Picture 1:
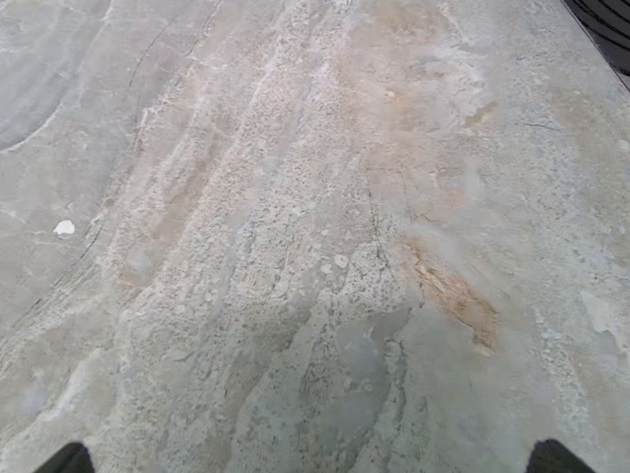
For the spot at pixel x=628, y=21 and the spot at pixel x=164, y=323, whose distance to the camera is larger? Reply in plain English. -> Between the spot at pixel x=628, y=21 and the spot at pixel x=164, y=323, the greater distance from the camera belongs to the spot at pixel x=628, y=21.
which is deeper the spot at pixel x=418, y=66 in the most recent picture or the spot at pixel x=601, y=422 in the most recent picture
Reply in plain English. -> Between the spot at pixel x=601, y=422 in the most recent picture and the spot at pixel x=418, y=66 in the most recent picture, the one that lies farther from the camera is the spot at pixel x=418, y=66 in the most recent picture.
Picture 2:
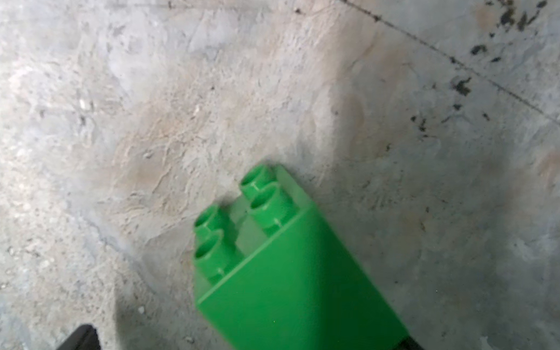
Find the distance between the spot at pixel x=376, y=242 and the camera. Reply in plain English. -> From where the picture was taken, the spot at pixel x=376, y=242 is about 121 millimetres away.
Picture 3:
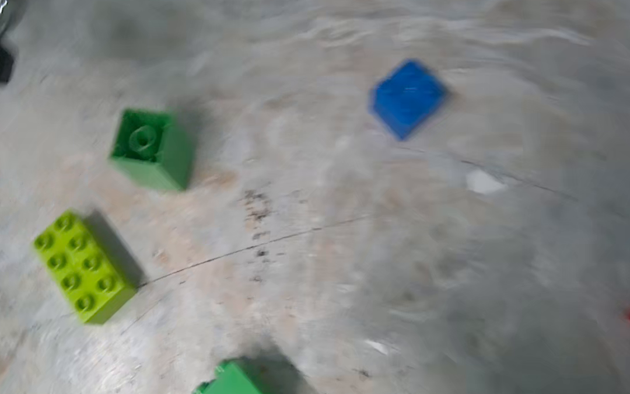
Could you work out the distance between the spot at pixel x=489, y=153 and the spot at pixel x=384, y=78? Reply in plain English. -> The distance from the spot at pixel x=489, y=153 to the spot at pixel x=384, y=78 is 81 millimetres.
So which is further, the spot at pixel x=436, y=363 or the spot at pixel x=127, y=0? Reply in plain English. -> Ranking the spot at pixel x=436, y=363 and the spot at pixel x=127, y=0 by depth, the farther comes out as the spot at pixel x=127, y=0.
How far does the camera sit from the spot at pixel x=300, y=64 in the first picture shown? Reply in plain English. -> The spot at pixel x=300, y=64 in the first picture shown lies at roughly 266 millimetres from the camera.
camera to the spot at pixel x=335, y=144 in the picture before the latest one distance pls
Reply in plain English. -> The spot at pixel x=335, y=144 in the picture before the latest one has a depth from the camera of 110 millimetres.
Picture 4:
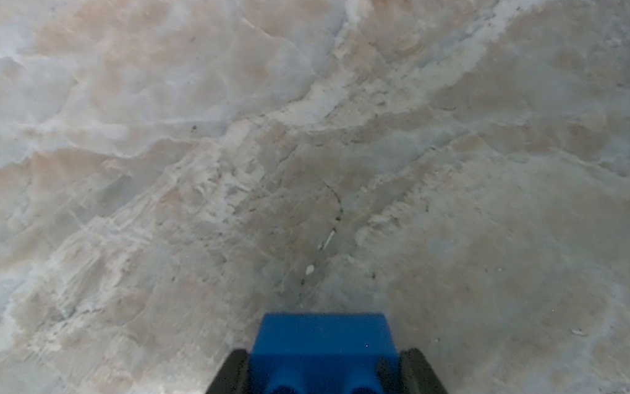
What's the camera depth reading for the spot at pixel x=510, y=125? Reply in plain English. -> Seen from the camera, the spot at pixel x=510, y=125 lies at a depth of 109 millimetres.
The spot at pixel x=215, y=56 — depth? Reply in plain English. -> From the viewpoint of this photo, the spot at pixel x=215, y=56 is 106 millimetres away.
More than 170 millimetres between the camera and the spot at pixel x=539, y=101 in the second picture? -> No
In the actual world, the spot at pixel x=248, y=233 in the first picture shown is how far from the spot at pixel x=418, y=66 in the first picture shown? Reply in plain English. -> The distance separating the spot at pixel x=248, y=233 in the first picture shown and the spot at pixel x=418, y=66 in the first picture shown is roughly 156 millimetres.
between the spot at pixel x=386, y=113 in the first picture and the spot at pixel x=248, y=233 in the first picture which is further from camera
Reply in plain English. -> From the camera's viewpoint, the farther of the spot at pixel x=386, y=113 in the first picture and the spot at pixel x=248, y=233 in the first picture is the spot at pixel x=386, y=113 in the first picture.
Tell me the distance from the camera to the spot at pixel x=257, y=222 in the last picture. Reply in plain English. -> The camera sees the spot at pixel x=257, y=222 in the last picture at a depth of 111 millimetres.
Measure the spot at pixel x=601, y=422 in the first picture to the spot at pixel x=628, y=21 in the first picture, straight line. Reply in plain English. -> A string stretched from the spot at pixel x=601, y=422 in the first picture to the spot at pixel x=628, y=21 in the first picture would measure 279 millimetres.
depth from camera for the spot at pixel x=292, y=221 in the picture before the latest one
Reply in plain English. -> Relative to the camera, the spot at pixel x=292, y=221 in the picture before the latest one sits at a depth of 250 millimetres.
